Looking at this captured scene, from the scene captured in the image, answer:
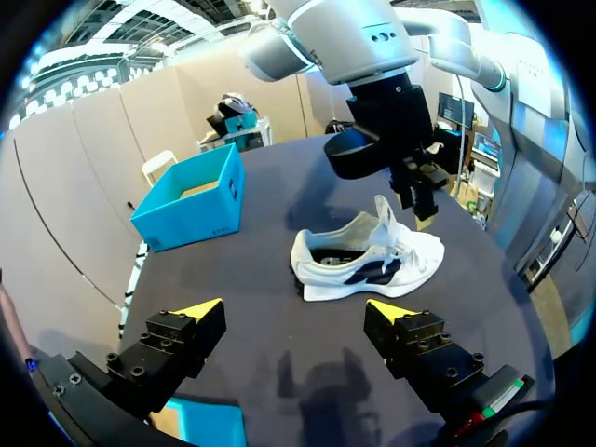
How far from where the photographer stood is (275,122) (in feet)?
7.021

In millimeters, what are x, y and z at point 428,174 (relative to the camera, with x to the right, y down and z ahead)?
(122, -50, 147)

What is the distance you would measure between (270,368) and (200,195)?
379 millimetres

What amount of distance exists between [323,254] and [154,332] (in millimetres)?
297

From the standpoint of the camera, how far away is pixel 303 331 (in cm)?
29.2

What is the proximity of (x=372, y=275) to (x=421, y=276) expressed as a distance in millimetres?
104

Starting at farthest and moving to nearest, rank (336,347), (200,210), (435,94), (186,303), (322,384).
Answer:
(435,94) → (200,210) → (186,303) → (336,347) → (322,384)

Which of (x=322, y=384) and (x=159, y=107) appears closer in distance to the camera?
(x=322, y=384)

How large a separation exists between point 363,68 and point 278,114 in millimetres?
2346

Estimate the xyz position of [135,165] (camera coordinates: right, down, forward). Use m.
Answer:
(-1.873, -0.739, 1.642)

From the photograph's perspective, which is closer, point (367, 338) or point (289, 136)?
point (367, 338)

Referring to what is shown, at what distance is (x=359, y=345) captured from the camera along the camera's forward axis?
0.255m

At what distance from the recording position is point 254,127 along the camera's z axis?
177.7 cm

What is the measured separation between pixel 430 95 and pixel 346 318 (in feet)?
9.089

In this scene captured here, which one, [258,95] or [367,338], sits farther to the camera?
[258,95]

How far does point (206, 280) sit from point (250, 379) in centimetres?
23.9

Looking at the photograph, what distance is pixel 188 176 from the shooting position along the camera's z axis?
72.3 centimetres

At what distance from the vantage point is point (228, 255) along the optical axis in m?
0.445

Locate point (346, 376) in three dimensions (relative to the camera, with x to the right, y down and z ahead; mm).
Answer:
(74, 217, 222)

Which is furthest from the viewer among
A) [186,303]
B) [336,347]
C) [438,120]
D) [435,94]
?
[438,120]

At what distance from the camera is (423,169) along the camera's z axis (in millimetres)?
153

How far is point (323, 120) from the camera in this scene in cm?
210.8

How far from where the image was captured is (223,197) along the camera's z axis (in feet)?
1.417
